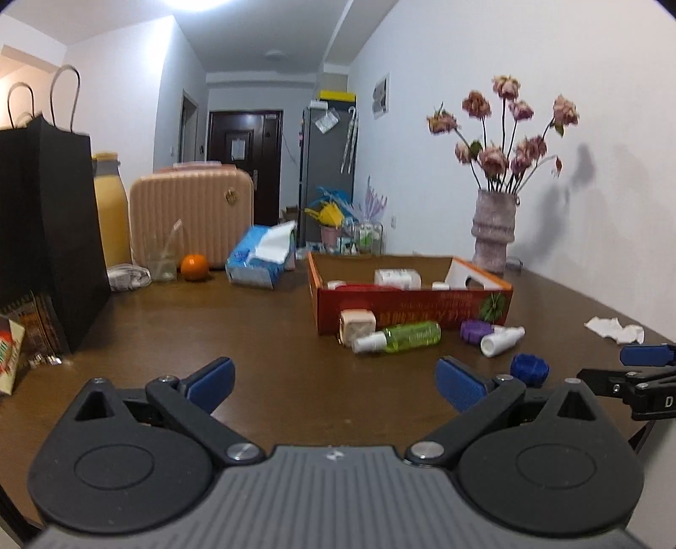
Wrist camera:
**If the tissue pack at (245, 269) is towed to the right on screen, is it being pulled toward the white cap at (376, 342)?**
yes

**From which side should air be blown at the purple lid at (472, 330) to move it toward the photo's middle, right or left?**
right

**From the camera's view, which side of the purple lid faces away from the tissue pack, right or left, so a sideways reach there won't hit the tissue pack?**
right

